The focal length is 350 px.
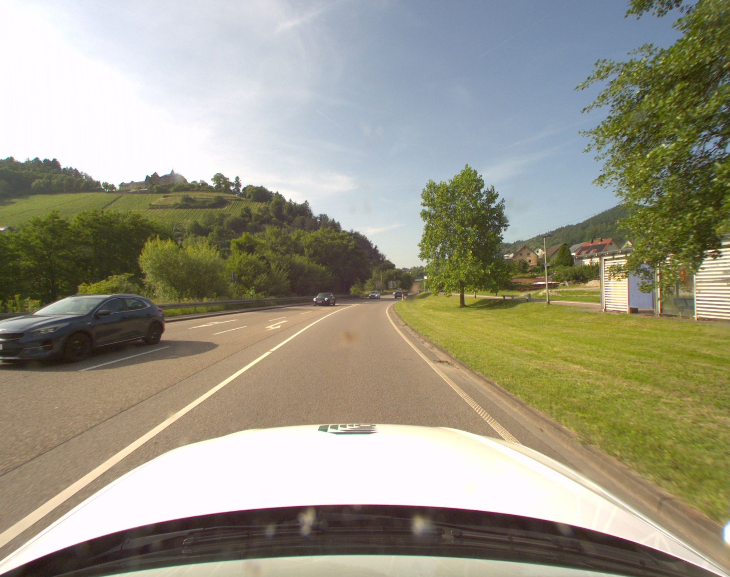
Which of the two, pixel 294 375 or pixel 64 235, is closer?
pixel 294 375

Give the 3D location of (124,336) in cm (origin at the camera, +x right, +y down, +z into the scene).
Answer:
(-630, 124, 881)

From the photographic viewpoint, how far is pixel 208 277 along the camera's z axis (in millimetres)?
32439

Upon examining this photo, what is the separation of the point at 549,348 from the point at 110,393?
9688 mm

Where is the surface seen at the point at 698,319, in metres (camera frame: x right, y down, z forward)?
(11.45, 1.06, 13.02)

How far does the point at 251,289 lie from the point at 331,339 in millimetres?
25042

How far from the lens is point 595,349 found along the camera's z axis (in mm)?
9585

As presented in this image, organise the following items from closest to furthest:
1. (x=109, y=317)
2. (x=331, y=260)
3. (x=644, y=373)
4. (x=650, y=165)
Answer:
(x=650, y=165), (x=644, y=373), (x=109, y=317), (x=331, y=260)

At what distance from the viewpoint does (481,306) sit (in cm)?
3053

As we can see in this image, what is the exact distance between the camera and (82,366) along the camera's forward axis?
22.4 ft

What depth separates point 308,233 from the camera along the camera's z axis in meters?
65.7

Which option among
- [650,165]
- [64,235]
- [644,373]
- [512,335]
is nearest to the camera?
[650,165]

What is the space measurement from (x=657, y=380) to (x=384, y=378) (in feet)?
14.5

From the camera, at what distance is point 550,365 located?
704cm

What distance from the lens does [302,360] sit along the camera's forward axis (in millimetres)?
7728

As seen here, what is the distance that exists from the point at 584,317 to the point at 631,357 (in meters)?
9.08

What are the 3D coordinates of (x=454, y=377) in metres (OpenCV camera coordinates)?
(1.53, 1.53, 6.30)

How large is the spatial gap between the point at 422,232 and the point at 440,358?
24.4m

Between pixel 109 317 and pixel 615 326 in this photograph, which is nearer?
pixel 109 317

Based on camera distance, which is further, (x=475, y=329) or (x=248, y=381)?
(x=475, y=329)

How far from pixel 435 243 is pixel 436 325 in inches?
804

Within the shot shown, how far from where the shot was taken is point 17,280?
32.3 metres

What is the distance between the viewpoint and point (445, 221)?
2993 centimetres
